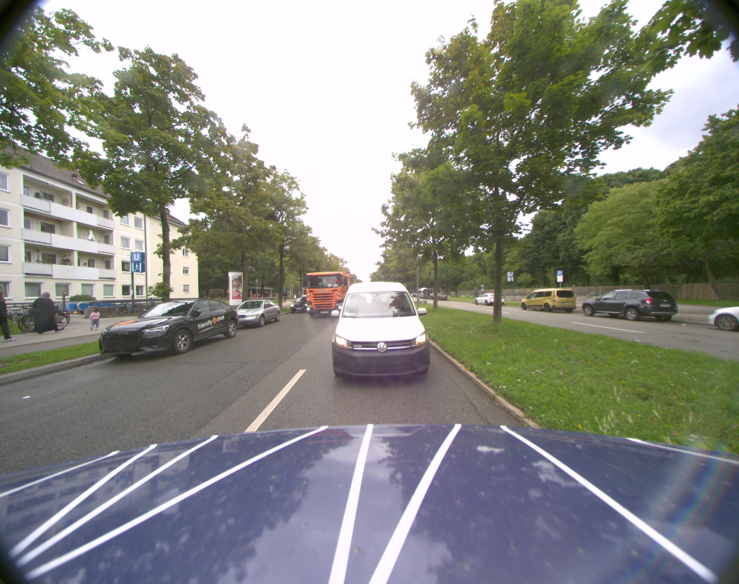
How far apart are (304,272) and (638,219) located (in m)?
35.7

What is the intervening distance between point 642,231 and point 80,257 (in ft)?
194

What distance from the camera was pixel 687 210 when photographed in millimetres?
14268

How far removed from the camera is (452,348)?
21.2 feet

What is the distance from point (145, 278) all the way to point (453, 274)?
57.5m

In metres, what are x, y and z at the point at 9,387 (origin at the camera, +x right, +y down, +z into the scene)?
(-7.41, 1.89, 5.32)

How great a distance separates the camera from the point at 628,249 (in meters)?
28.0

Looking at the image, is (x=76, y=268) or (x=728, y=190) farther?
(x=76, y=268)

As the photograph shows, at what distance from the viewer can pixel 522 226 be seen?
292 inches

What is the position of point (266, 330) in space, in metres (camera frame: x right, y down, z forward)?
(-5.14, 1.73, 12.81)

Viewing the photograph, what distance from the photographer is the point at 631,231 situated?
1158 inches

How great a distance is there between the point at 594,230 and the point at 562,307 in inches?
878

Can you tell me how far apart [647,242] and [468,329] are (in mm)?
34194

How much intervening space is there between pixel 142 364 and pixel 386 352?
7.07 m

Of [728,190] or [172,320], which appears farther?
[728,190]

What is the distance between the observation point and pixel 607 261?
96.4 ft

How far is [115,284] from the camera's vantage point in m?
30.2

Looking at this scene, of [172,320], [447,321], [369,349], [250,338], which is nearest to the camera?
[369,349]

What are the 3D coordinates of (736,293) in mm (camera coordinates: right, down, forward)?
(34293, -123, 24327)

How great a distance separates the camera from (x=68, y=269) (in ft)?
83.2

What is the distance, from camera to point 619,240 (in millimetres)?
27258

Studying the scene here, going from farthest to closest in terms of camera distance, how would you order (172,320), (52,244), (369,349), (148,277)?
(148,277) → (52,244) → (172,320) → (369,349)

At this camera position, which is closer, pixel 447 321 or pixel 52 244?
pixel 447 321
